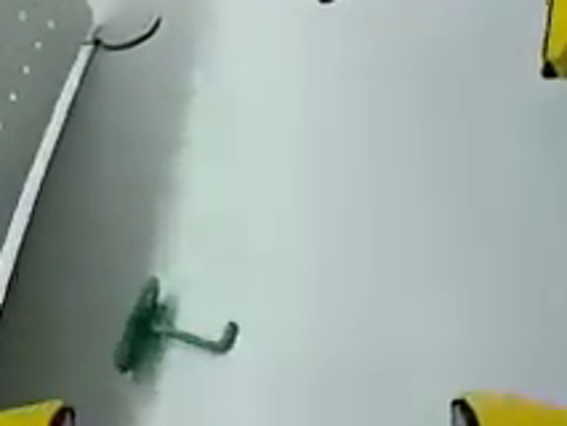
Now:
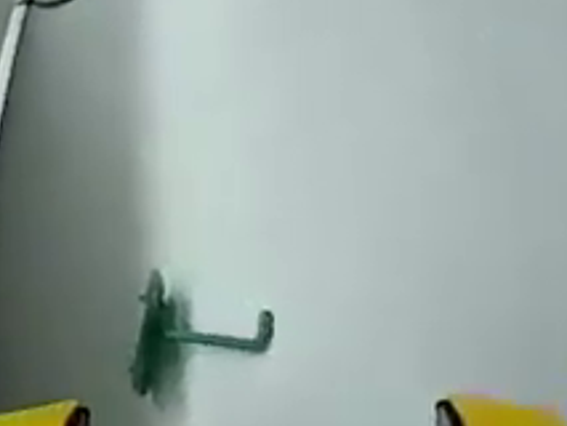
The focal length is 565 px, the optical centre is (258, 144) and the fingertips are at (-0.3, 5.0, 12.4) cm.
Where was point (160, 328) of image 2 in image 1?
[148, 322]
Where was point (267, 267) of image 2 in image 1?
[246, 286]
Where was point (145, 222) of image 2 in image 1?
[156, 241]
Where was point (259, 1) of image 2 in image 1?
[289, 68]
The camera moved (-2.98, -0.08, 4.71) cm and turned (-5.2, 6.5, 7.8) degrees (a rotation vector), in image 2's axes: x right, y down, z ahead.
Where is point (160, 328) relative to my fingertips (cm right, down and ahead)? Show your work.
Same point in image 1: (148, 322)
Lens distortion: small
Corrected for the turn = (148, 322) rotated by (5.2, -6.5, -7.8) degrees = (106, 289)
Disparity in x = 106 - 160 = -54 px
Pixels from centre = 106 - 258 = -152 px
Depth = (focal length * move right - pixels from centre * move ahead) / disparity = (565 * (-2.98) - (-152) * 4.71) / (-54) = (-1683.7 - (-715.92)) / (-54) = -967.78 / (-54) = 17.9 cm
Right of the camera: about -3.3 cm
Down from the camera: about 6.1 cm
From the fingertips = (right, down, depth) - fingertips = (-3.3, 6.1, 17.9) - (-0.3, 5.0, 12.4) = (-3.0, 1.1, 5.5) cm
Would closing now pinch that exact spot? no
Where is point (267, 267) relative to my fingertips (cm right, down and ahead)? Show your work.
Same point in image 1: (246, 286)
Lens distortion: small
Corrected for the turn = (246, 286) rotated by (5.2, -6.5, -7.8) degrees = (198, 238)
Disparity in x = 198 - 267 = -69 px
Pixels from centre = 198 - 258 = -60 px
Depth = (focal length * move right - pixels from centre * move ahead) / disparity = (565 * (-2.98) - (-60) * 4.71) / (-69) = (-1683.7 - (-282.6)) / (-69) = -1401.1 / (-69) = 20.3 cm
Right of the camera = (x - centre x) * depth / focal length = (267 - 258) * 20.3 / 565 = 0.3 cm
Down from the camera = (y - centre y) * depth / focal length = (267 - 144) * 20.3 / 565 = 4.4 cm
From the fingertips = (right, down, depth) - fingertips = (0.3, 4.4, 20.3) - (-0.3, 5.0, 12.4) = (0.6, -0.6, 7.9) cm
Would closing now pinch that exact spot? no
